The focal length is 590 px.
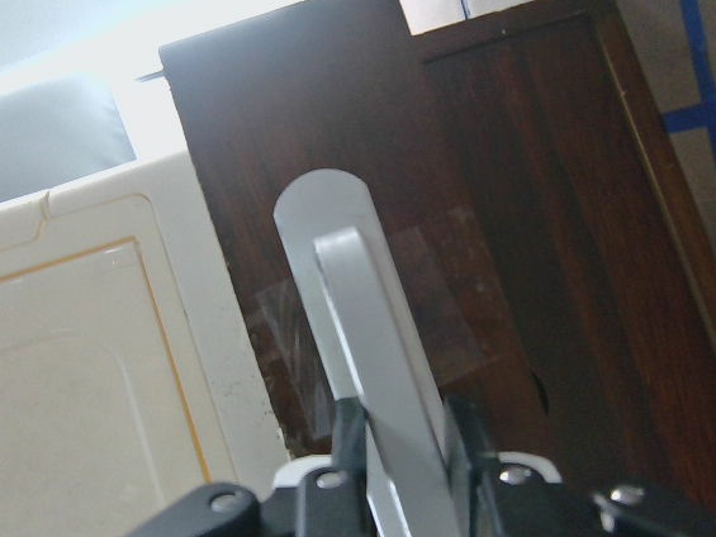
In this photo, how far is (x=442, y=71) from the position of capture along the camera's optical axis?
274 mm

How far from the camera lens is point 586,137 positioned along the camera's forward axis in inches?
10.78

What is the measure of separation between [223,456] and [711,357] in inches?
8.74

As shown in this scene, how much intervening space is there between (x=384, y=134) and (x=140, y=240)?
0.140 meters

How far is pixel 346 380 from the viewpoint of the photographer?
165mm

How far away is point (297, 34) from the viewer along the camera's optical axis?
178 mm

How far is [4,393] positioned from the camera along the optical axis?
261 mm

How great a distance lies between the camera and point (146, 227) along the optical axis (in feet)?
0.878

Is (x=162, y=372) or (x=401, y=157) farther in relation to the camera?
(x=162, y=372)

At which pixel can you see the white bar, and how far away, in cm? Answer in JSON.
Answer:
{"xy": [356, 300], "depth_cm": 14.9}

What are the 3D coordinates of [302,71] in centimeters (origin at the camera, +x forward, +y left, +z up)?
(17.7, 1.7, 5.9)

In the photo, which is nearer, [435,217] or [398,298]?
[398,298]

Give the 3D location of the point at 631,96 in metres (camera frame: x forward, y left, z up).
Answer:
(0.275, -0.128, 0.080)

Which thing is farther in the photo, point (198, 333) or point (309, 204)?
point (198, 333)

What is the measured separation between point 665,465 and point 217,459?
0.198 metres

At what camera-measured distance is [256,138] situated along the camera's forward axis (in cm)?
17.6

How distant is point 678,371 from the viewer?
264 millimetres

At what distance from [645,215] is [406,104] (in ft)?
0.494
